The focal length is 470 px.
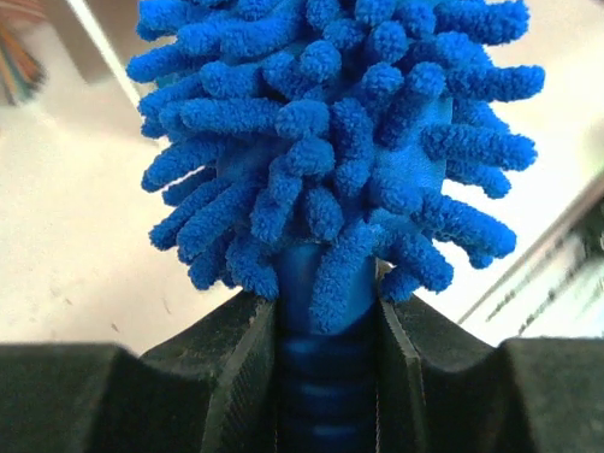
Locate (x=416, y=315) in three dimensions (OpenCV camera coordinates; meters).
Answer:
(0.023, 0.018, 0.095)

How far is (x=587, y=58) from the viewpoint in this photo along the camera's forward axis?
605 mm

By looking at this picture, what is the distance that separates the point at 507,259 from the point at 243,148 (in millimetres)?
459

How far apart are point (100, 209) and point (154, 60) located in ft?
1.61

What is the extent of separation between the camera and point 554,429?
0.03 m

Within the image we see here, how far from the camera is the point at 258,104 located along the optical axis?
0.10m

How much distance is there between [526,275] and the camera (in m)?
0.49

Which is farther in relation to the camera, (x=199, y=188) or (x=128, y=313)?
(x=128, y=313)

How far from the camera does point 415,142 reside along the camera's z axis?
10.1 cm

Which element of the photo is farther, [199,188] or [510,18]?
[199,188]

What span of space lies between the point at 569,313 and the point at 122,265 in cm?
48.1

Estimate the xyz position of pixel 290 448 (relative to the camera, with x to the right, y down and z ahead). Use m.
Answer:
(-0.003, 0.051, 0.111)

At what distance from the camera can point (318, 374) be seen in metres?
0.11

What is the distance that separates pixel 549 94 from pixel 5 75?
69.8 centimetres

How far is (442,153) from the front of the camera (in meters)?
0.10

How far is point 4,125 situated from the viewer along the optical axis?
632mm

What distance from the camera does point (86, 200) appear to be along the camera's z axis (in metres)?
0.58

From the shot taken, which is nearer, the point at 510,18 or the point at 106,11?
the point at 510,18

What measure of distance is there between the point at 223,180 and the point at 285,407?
56 mm

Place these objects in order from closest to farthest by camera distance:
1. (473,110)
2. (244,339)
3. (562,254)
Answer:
1. (244,339)
2. (473,110)
3. (562,254)

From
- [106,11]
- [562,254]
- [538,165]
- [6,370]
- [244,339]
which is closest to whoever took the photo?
[6,370]

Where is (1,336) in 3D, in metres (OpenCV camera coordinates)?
(-0.313, 0.115, 0.516)

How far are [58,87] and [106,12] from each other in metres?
0.13
